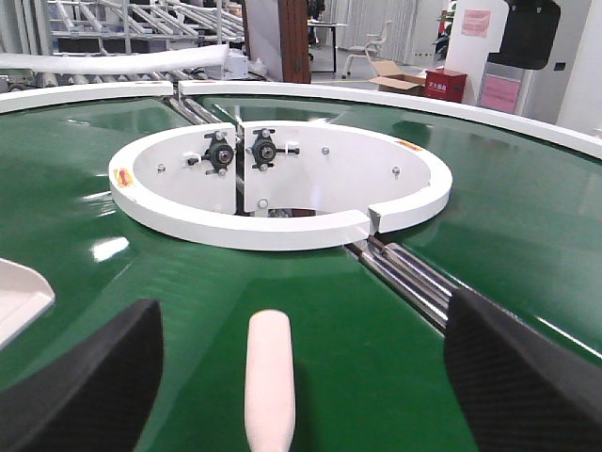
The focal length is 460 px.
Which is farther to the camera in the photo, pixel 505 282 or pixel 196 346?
pixel 505 282

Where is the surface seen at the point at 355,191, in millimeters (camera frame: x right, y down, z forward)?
(131, -49, 1137)

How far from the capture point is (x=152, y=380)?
0.104 metres

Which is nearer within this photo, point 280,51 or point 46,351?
point 46,351

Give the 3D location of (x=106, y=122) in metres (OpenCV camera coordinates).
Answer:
(-0.501, -0.229, 1.203)

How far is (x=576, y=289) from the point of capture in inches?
24.62

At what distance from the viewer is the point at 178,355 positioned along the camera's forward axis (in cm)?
46.6

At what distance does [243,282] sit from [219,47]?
1.602 meters

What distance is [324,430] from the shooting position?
1.306ft

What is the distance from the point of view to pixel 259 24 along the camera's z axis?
2214 millimetres

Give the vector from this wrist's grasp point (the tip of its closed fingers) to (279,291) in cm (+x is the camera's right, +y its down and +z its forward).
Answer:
(-2.7, 6.9, 45.2)

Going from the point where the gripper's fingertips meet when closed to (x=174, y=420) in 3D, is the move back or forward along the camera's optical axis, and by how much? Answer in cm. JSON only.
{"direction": "forward", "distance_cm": 27.8}

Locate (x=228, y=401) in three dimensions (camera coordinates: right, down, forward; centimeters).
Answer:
(-6.6, 17.0, 41.8)

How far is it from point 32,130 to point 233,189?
48.5cm

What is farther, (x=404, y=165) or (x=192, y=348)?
(x=404, y=165)

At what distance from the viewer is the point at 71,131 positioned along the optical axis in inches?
43.89

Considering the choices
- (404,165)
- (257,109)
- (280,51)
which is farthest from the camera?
(280,51)

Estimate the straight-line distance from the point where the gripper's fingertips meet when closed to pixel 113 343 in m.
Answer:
0.064

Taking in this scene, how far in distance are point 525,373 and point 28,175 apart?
941 millimetres

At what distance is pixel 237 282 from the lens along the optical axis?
58.2 centimetres

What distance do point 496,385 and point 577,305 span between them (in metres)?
0.601

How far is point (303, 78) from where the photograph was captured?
2127 millimetres

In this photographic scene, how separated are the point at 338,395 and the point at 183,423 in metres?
0.139

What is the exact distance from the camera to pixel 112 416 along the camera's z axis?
0.267 ft

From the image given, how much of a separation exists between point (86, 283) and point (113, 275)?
0.032 meters

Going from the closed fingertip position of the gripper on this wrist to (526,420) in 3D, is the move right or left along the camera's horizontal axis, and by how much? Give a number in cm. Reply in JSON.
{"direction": "right", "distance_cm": 3.6}

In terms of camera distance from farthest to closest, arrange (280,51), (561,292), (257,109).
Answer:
(280,51) → (257,109) → (561,292)
